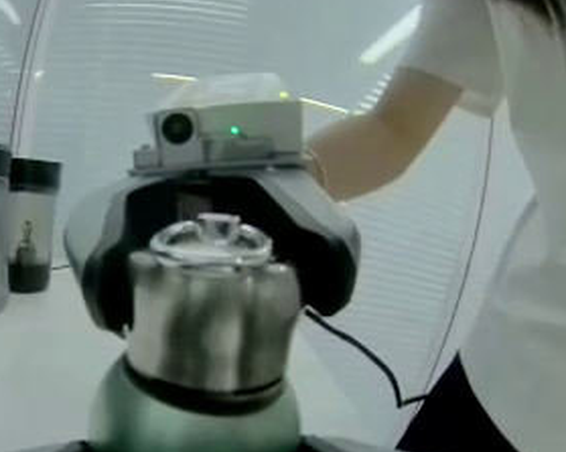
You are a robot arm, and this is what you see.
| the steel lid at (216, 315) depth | 69 millimetres |
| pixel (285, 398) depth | 89 millimetres |
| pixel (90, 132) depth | 580 millimetres |
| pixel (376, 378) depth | 748 millimetres |
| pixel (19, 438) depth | 103 millimetres |
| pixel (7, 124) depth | 486 millimetres |
